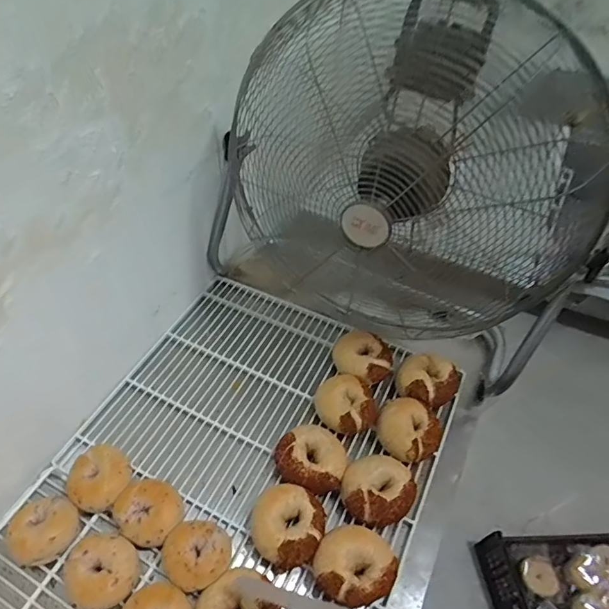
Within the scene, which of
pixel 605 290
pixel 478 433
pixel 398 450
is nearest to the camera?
pixel 398 450

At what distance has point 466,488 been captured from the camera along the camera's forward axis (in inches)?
57.32

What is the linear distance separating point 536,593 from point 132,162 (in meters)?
1.411

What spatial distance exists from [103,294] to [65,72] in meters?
0.293

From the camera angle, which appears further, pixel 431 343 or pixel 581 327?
pixel 581 327

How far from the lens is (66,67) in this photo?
475mm

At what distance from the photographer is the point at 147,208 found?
691mm

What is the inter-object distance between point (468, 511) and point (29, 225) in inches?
57.20

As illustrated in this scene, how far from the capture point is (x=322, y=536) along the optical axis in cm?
60.8

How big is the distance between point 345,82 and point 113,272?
432mm

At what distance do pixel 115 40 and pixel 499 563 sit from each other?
141.8 cm

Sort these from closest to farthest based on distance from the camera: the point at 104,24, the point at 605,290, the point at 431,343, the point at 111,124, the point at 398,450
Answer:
the point at 104,24 → the point at 111,124 → the point at 398,450 → the point at 431,343 → the point at 605,290

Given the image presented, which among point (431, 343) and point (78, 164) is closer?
point (78, 164)

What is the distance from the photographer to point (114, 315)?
0.696 meters

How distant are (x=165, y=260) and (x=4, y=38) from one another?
1.354 ft

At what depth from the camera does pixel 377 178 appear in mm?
631

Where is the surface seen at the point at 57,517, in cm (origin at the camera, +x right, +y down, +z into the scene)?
(-35.1, 30.3, 56.7)

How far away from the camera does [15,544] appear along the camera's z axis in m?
0.536

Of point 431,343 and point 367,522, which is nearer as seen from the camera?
point 367,522

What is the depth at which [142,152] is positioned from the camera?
636 mm

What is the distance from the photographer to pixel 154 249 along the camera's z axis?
74.2cm

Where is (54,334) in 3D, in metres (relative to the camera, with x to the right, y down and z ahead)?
(-0.348, 0.043, 0.586)

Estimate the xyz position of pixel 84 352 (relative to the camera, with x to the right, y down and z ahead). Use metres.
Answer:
(-0.342, 0.076, 0.654)
